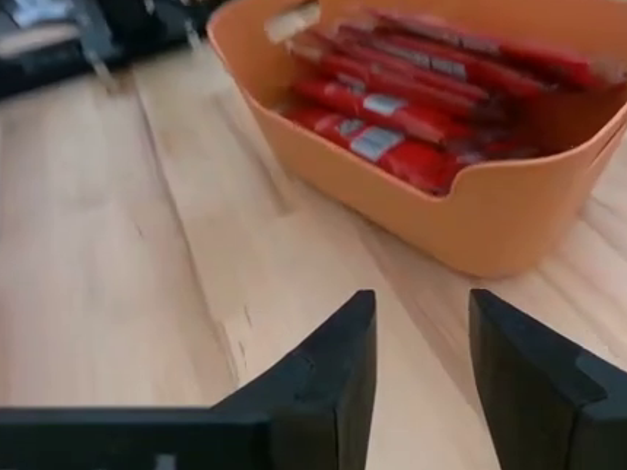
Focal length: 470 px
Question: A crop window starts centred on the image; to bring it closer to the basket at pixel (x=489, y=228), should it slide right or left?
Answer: Right.

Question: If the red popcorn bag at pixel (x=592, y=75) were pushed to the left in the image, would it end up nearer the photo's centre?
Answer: Yes.

